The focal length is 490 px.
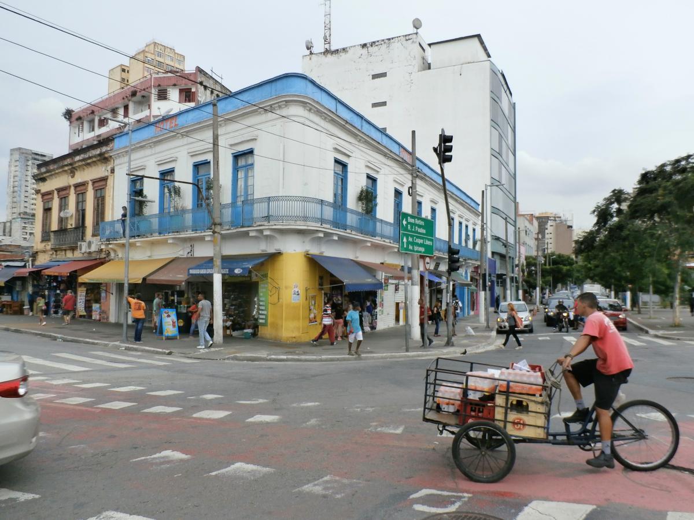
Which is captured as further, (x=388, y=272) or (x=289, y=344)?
(x=388, y=272)

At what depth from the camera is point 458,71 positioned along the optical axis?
144ft

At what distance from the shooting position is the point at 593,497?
165 inches

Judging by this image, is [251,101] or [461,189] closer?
[251,101]

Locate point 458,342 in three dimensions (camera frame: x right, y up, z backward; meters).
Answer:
(4.28, -3.19, -18.84)

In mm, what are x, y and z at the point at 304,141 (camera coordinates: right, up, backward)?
(-1528, 4252, -17609)

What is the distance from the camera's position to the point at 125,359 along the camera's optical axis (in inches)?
540

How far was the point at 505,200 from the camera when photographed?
1998 inches

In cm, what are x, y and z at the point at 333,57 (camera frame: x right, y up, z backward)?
(-128, 1910, -4616)

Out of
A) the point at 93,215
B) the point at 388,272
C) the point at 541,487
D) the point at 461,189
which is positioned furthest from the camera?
the point at 461,189

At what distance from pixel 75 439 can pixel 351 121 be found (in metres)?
16.8

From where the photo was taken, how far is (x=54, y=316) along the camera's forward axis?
26984 millimetres

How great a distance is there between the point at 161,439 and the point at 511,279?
52.0m

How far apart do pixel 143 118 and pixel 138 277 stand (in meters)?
34.4

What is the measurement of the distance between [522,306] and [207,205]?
1754 centimetres

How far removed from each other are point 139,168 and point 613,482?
23572 mm

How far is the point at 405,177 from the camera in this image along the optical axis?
2552 centimetres

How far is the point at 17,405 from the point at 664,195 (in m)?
26.8

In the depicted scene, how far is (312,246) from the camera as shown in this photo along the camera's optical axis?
17734mm

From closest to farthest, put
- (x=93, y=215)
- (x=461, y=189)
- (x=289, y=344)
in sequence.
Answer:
(x=289, y=344)
(x=93, y=215)
(x=461, y=189)

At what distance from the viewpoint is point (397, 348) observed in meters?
16.4

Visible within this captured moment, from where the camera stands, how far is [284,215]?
675 inches

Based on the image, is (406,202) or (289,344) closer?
(289,344)
